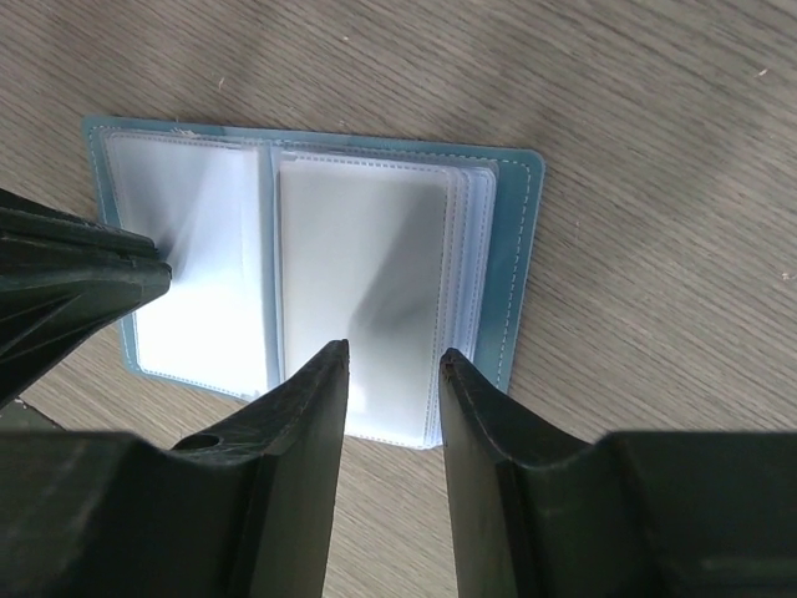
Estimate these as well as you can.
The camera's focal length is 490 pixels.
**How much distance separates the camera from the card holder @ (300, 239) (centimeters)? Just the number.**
15.2

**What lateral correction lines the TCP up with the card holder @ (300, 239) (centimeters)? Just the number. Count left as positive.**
2.8

